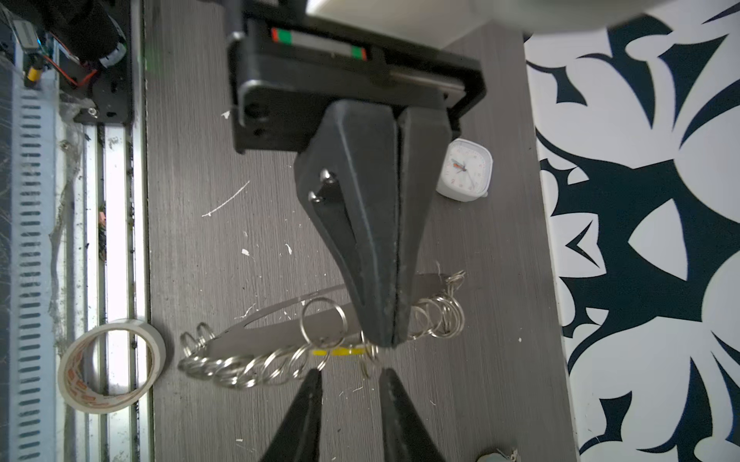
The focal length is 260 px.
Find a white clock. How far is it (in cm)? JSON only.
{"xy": [464, 171], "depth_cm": 45.3}
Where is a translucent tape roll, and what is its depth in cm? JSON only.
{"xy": [110, 366], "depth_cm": 31.3}
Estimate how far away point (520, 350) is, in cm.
49.7
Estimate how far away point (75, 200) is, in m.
0.318
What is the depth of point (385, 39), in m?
0.086
